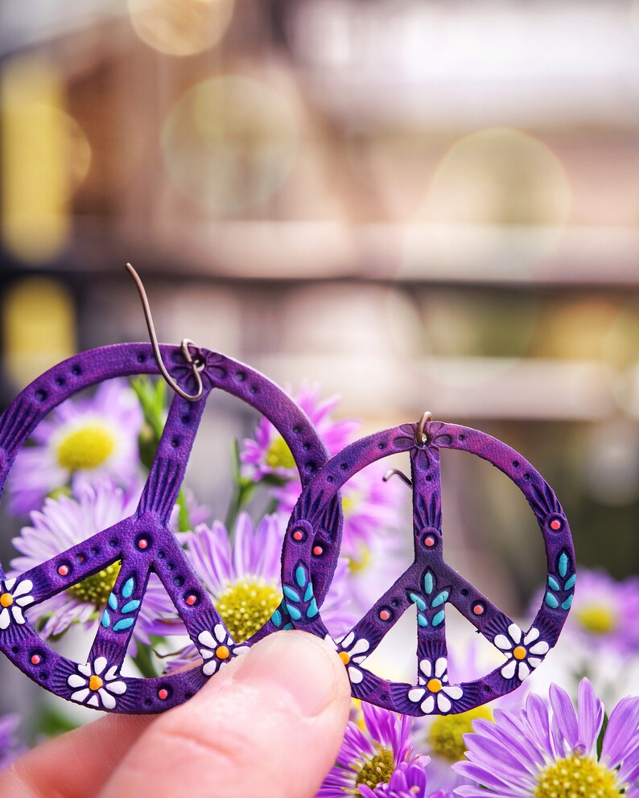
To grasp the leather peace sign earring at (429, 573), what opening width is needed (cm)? 4.4 centimetres
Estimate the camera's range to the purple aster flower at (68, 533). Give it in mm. 180 millimetres
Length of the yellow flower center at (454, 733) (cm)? 1.2 centimetres
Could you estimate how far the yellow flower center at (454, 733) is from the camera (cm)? 18.8 centimetres
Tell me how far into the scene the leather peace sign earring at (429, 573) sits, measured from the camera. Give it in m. 0.165 metres
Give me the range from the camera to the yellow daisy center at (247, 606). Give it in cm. 17.7 centimetres
